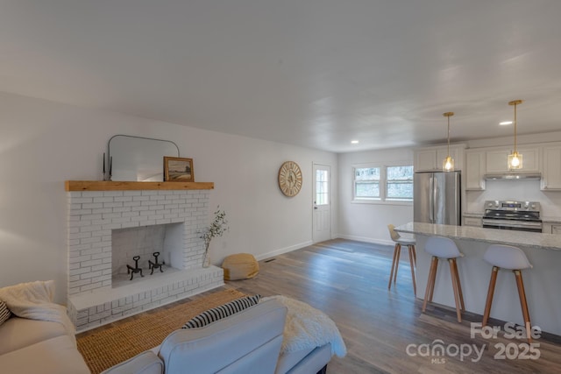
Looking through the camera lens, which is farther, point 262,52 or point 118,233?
point 118,233

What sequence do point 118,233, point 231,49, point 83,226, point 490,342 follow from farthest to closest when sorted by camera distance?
1. point 118,233
2. point 83,226
3. point 490,342
4. point 231,49

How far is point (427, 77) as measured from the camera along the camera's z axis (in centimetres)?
229

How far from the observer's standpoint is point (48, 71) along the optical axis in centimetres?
218

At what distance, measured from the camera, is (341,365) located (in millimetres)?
2205

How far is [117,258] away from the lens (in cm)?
359

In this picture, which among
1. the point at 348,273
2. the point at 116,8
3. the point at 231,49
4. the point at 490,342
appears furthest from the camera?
the point at 348,273

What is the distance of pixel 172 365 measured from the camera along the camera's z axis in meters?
1.08

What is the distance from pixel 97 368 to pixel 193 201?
2.30m

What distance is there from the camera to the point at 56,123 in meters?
2.99

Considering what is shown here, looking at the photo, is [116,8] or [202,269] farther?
[202,269]

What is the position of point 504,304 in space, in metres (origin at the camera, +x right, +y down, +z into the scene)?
(2.50, 1.31, 2.90)

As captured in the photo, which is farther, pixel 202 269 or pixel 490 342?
pixel 202 269

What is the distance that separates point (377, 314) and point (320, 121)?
2.64 meters

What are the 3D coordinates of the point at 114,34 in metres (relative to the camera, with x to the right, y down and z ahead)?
(-1.06, -0.97, 1.66)

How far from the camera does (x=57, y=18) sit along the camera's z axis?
4.91 feet

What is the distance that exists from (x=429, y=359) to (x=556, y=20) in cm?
261

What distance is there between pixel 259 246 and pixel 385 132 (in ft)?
10.5

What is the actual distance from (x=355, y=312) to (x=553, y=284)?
200 centimetres

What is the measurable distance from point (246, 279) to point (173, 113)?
2.74 metres

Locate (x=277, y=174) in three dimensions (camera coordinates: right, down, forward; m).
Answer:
(-0.07, -0.27, 5.66)

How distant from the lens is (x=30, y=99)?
282cm

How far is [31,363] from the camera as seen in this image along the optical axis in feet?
4.96
